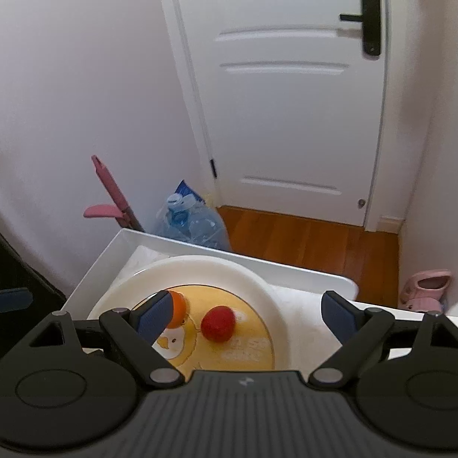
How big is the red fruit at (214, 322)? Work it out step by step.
Physical span ≈ 2.9 cm
Edges: (201, 320), (234, 326)
Span in the image = √((234 − 201)² + (326 − 320)²) = 34 px
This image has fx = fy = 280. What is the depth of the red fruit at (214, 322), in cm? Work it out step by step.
Distance from the camera = focal length × physical span ÷ span in the image = 280 × 2.9 ÷ 34 = 23.9 cm
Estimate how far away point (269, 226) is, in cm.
140.7
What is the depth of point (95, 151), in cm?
75.1
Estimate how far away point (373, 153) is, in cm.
100.8
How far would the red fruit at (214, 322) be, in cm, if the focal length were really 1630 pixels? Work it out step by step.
Distance from the camera = focal length × physical span ÷ span in the image = 1630 × 2.9 ÷ 34 = 139.0 cm
